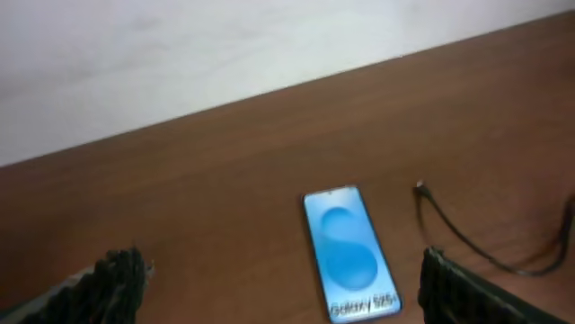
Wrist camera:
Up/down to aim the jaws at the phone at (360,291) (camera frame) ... down
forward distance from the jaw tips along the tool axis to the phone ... 14 centimetres
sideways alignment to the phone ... 8 centimetres right
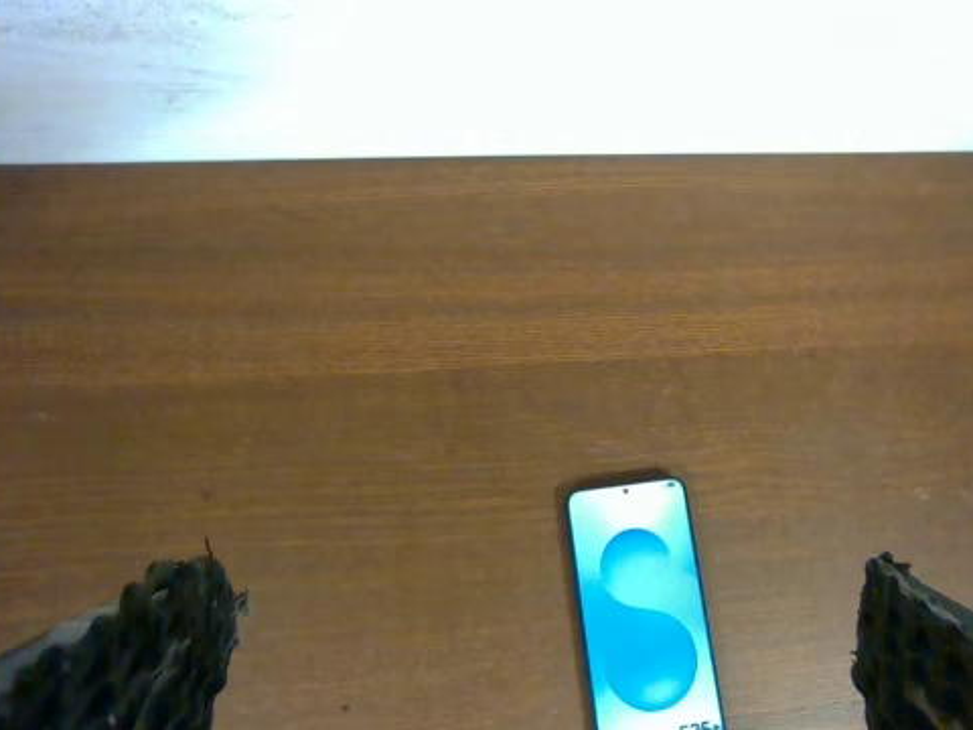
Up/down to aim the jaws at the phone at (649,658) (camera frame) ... down
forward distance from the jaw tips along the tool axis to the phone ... 20 centimetres
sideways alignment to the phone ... 5 centimetres right
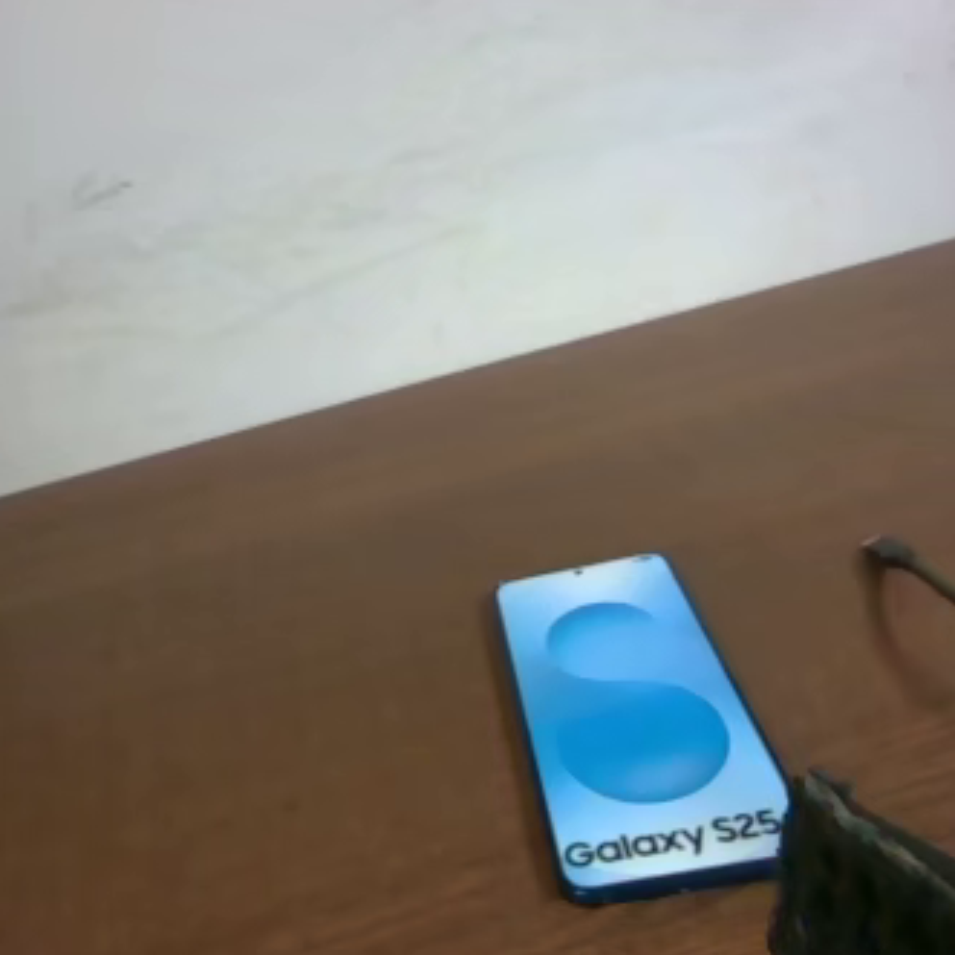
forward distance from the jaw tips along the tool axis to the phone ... 16 centimetres
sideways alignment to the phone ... 10 centimetres right
